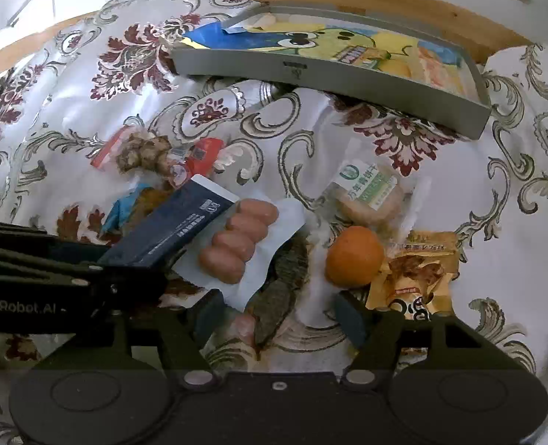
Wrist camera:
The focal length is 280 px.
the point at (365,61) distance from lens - 25.8 centimeters.
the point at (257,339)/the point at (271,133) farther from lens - The point at (271,133).
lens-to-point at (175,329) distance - 7.7 centimeters.
